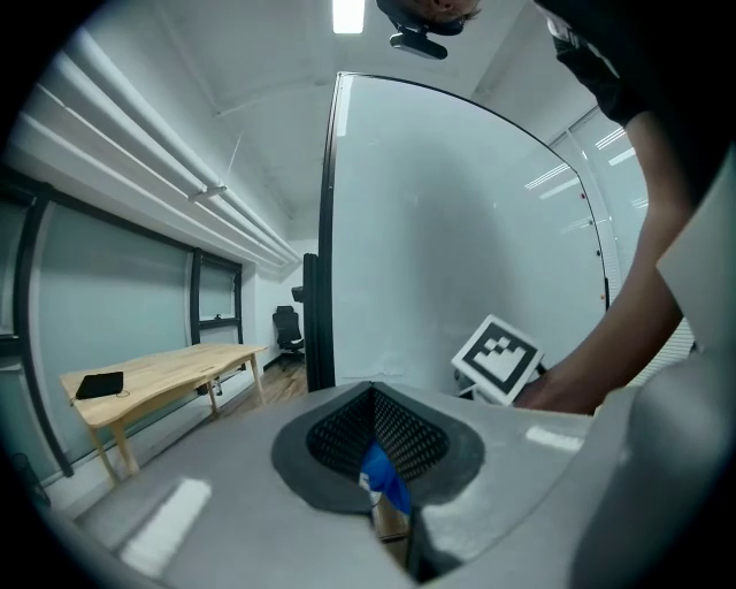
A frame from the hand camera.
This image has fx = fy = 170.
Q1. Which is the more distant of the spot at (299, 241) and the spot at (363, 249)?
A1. The spot at (299, 241)

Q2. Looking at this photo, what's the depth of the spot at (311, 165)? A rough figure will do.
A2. Approx. 2.0 m

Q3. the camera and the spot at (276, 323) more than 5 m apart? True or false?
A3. False

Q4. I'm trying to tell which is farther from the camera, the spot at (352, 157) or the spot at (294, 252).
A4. The spot at (294, 252)

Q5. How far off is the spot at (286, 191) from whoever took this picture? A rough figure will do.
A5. Approx. 2.5 m

